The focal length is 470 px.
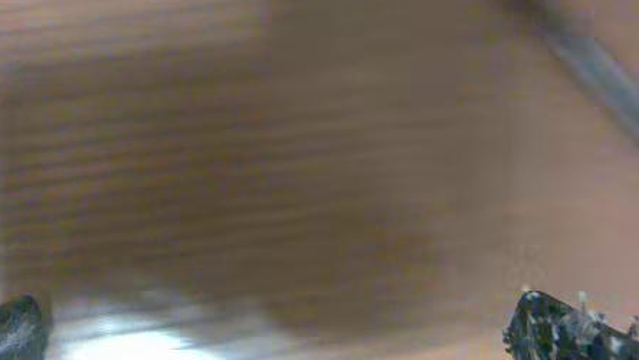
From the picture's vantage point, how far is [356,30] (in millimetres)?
103

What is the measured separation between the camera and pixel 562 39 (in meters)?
0.115

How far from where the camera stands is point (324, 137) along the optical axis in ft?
0.342

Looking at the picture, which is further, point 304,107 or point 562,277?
point 562,277

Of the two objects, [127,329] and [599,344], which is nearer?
[599,344]

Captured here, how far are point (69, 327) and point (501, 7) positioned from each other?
12.0 cm

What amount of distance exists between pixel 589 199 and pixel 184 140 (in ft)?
0.326

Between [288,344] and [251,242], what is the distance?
2.6 centimetres

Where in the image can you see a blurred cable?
[618,95]

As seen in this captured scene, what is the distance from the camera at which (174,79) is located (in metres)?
0.095

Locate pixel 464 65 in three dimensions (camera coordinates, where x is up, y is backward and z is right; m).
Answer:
(0.026, -0.110, 0.032)

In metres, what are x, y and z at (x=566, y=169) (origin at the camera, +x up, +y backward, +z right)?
(0.003, -0.120, 0.059)

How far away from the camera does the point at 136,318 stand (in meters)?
0.099

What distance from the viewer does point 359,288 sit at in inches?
4.37

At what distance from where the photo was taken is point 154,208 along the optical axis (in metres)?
0.097

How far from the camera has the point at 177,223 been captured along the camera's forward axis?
9.9cm

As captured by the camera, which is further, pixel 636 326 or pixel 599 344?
pixel 636 326
